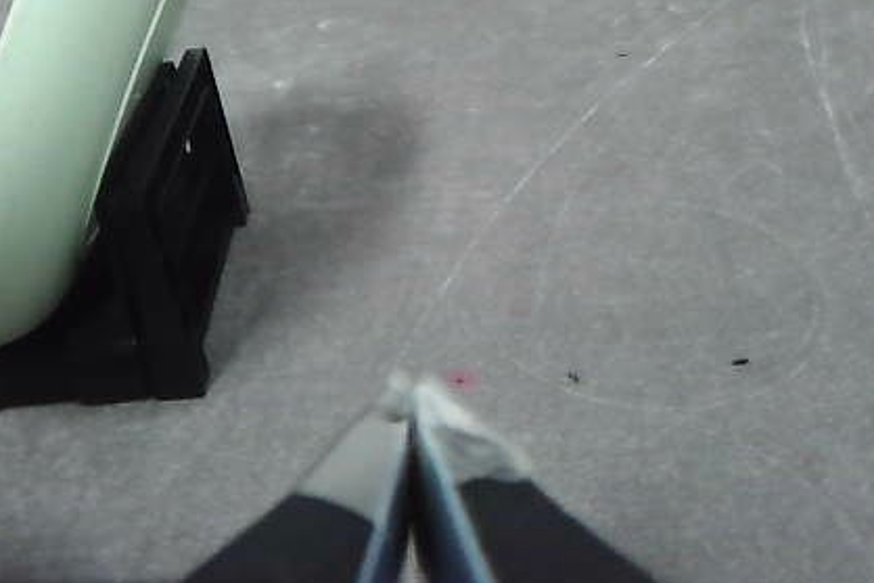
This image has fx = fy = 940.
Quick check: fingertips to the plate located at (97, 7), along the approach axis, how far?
12.6 cm
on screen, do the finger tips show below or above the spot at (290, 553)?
above
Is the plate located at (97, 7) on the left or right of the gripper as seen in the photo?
left
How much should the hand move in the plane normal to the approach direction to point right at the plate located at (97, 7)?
left: 7.9 cm, up: 3.8 cm
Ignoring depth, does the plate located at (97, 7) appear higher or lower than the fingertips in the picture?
higher
